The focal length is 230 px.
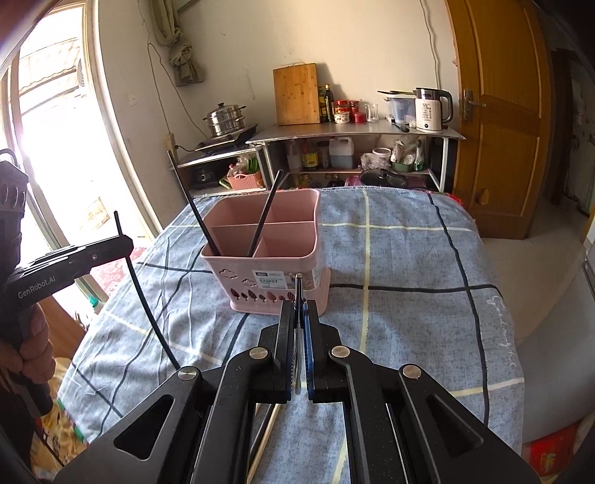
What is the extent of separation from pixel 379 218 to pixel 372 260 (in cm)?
13.2

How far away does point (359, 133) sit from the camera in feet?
3.340

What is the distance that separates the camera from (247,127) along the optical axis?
4.473 ft

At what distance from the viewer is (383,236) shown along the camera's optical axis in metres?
0.402

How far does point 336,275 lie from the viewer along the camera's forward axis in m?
0.351

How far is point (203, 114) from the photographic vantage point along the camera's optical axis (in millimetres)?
1530

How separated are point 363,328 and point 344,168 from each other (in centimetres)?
139.4

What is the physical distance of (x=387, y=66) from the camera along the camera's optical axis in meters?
1.031

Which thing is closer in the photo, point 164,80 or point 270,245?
point 270,245

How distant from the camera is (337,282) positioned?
13.42 inches

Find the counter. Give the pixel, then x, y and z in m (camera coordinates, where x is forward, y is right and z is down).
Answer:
(409,261), at (0.338, 0.183, 0.018)

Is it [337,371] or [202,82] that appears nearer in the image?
[337,371]

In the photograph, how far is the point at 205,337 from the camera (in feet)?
0.980

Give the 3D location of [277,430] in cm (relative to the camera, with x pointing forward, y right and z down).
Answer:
(19.1, -2.0, 19.5)

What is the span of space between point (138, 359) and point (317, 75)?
1.637 m

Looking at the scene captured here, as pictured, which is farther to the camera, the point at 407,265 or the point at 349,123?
the point at 349,123

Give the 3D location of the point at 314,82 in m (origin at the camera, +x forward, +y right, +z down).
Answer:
(1.193, 0.122, -1.090)

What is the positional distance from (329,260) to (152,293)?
0.351 metres
